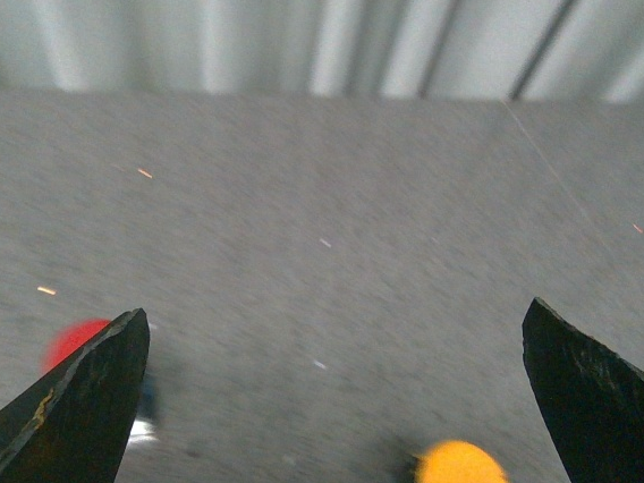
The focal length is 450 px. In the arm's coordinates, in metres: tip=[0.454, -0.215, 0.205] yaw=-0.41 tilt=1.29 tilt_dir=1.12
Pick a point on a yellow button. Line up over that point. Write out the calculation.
Yellow button: pixel (457, 467)
Where the gripper would land: below the image
Offset right in the image ~ 0.082 m
Offset up in the image ~ 0.002 m
Image right, in the arm's axes = (cos(yaw), sin(yaw)) = (cos(-0.41), sin(-0.41)) = (0.917, -0.399)
Image up, in the arm's axes = (-sin(yaw), cos(yaw)) = (0.399, 0.917)
Move = offset right * image right + offset up * image up = 0.082 * (0.917, -0.399) + 0.002 * (0.399, 0.917) = (0.076, -0.031) m
Target = tip + move = (0.454, -0.215) + (0.076, -0.031) = (0.530, -0.246) m
Length of the move = sqrt(0.076**2 + (-0.031)**2) = 0.082 m
Lined up before moving (within 0.02 m)? 0.082 >= 0.02, so no
